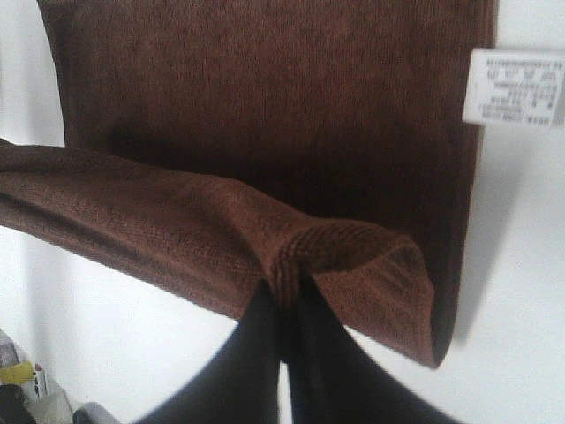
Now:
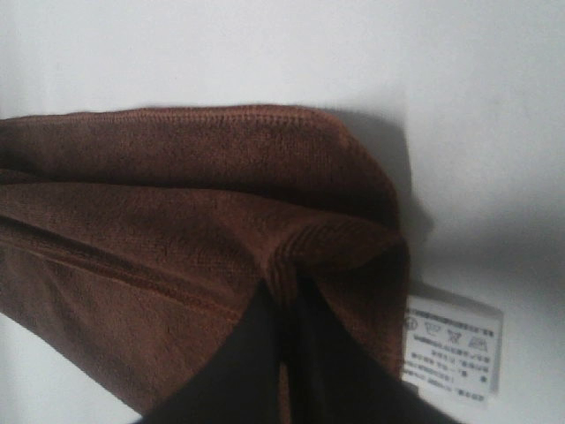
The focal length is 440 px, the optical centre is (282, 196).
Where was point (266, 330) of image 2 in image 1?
on the gripper
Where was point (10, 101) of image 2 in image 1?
out of view
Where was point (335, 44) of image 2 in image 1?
out of view
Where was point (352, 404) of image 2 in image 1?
on the gripper
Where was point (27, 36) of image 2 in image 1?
out of view
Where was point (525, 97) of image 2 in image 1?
out of view
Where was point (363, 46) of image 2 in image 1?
out of view
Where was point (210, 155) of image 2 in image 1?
out of view
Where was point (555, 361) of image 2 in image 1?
out of view
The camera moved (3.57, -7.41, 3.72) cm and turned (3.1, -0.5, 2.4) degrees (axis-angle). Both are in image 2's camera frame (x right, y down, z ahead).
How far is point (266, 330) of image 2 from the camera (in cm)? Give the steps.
Match in image 1: it moves with the camera, so can't triangulate
Estimated depth ≈ 8.8 cm
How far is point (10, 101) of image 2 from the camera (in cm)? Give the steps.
Match in image 1: out of view, so can't triangulate
Estimated depth ≈ 24.9 cm
